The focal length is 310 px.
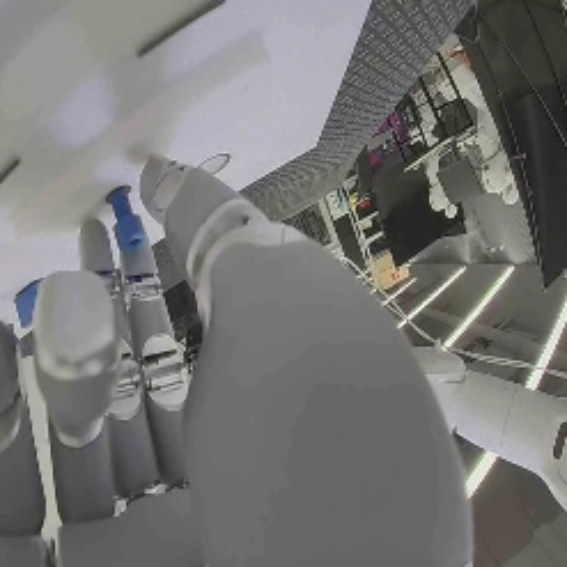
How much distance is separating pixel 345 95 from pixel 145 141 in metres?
0.147

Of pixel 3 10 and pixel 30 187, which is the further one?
pixel 30 187

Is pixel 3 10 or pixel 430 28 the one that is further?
pixel 430 28

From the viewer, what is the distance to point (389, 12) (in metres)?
0.124

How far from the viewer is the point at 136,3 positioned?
3.9cm

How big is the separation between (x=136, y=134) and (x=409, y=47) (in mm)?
167

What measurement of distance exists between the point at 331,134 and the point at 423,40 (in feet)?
0.364

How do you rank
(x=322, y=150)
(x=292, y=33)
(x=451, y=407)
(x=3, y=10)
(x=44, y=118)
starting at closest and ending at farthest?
(x=3, y=10), (x=44, y=118), (x=292, y=33), (x=322, y=150), (x=451, y=407)

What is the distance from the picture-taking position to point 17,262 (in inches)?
4.34

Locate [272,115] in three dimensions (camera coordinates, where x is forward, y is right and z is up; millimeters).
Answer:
(156, -4, 71)

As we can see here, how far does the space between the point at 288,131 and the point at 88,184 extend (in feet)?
0.427

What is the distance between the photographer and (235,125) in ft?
0.452

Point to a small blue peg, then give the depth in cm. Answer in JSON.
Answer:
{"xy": [127, 223], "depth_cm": 11.7}

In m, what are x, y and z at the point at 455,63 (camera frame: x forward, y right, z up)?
(2.301, 1.569, 1.517)

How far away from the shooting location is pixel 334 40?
0.395 feet

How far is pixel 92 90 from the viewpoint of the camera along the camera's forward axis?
2.34 inches

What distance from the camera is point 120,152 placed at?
3.79 inches

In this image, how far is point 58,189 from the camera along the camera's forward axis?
8.9cm
